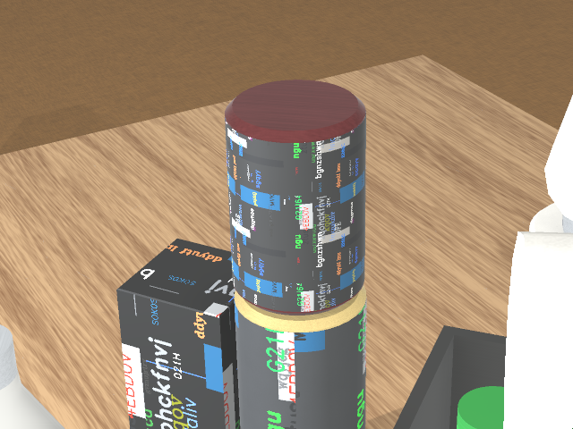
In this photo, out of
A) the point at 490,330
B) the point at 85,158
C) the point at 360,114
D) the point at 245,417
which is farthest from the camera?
the point at 85,158

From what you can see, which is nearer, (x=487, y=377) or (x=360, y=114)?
(x=360, y=114)

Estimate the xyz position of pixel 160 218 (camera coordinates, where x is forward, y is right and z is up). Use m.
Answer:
(1.273, -0.121, -0.004)

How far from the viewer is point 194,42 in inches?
154.97

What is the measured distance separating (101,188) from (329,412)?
64.7 cm

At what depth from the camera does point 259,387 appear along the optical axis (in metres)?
0.734

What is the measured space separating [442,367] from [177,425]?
176 mm

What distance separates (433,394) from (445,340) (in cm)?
4.3

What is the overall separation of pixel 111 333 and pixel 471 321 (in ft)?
0.986

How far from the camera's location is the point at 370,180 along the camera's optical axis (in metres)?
1.335

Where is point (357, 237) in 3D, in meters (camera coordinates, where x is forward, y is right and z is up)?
(0.706, 0.038, -0.012)

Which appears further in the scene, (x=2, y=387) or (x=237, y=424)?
(x=237, y=424)

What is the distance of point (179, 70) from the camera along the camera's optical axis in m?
3.747

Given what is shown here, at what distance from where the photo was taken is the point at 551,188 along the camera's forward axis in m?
1.102

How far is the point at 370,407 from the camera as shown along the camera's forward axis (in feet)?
3.288

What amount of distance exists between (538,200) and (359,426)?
1.910 feet

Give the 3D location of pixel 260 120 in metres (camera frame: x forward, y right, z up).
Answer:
(0.672, -0.013, 0.048)

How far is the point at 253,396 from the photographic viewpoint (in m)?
0.741

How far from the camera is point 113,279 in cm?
117.5

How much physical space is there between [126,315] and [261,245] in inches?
5.12

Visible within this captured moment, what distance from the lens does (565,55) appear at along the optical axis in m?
3.780

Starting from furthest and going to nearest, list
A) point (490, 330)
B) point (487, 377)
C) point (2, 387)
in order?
point (490, 330)
point (487, 377)
point (2, 387)

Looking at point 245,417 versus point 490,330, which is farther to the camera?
point 490,330
